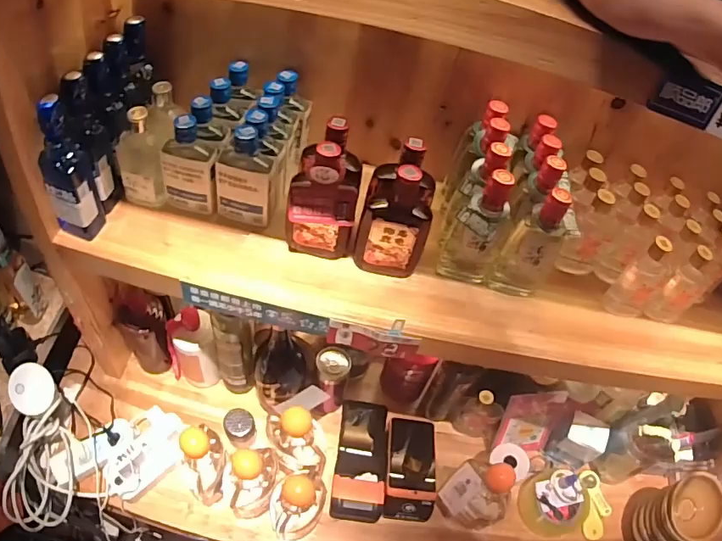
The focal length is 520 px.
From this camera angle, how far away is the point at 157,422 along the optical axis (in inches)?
29.80

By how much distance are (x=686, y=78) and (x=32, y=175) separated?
2.018ft

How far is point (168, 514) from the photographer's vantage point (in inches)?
29.13

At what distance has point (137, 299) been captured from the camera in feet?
2.608

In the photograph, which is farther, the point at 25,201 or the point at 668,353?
the point at 668,353

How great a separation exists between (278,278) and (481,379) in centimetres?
37.4

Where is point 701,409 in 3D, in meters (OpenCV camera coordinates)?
(0.721, 0.316, 0.918)

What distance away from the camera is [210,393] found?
2.885ft

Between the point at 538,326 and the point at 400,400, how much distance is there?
15.22 inches

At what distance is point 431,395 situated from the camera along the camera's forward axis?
2.834 feet

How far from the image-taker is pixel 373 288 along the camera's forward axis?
61.7 cm

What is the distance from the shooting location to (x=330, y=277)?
60.6 centimetres

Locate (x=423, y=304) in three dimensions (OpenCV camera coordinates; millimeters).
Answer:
(72, 40, 604)

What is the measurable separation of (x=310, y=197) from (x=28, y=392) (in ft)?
1.927

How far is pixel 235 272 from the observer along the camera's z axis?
584 millimetres

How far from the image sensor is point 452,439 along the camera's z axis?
884 millimetres

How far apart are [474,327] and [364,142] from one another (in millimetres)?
302

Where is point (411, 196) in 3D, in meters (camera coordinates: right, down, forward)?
(0.050, -0.075, 0.517)

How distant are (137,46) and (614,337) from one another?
711 millimetres
